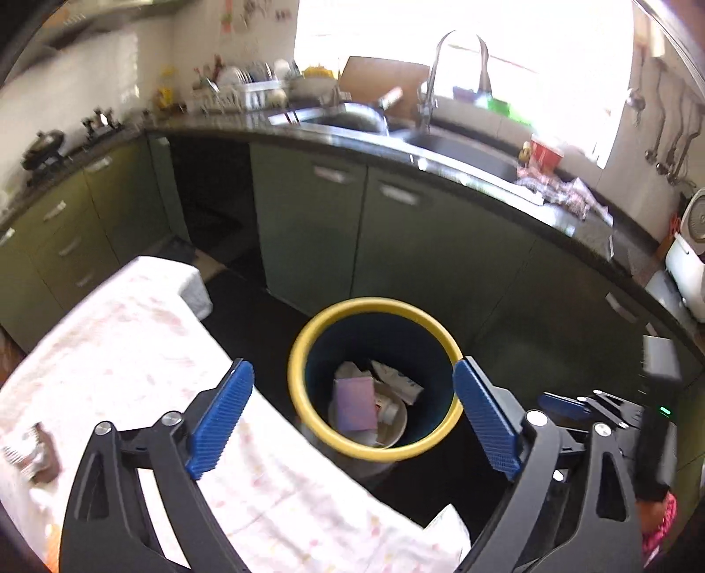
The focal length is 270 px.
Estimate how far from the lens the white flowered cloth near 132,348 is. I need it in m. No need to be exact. 0.25 m
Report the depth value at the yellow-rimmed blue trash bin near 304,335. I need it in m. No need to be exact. 0.35 m
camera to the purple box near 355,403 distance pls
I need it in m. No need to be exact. 0.36 m
